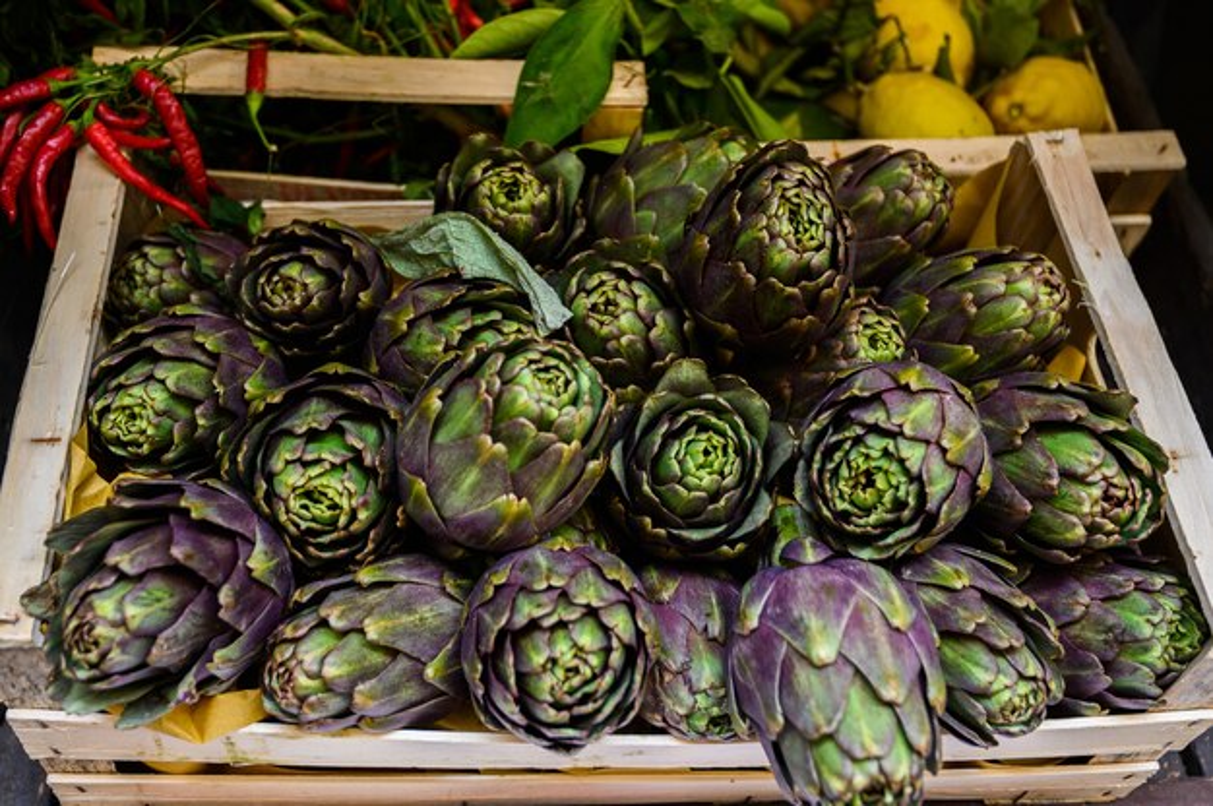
Along its longest axis, the wooden crate at <628, 93> measures 22.9 inches.
Seen from the camera, of the lemon at <919, 109> and the artichoke at <159, 597> the further one is the lemon.
To fit around the red chili pepper at <177, 132>, the fingers should spread 0.5 inches.
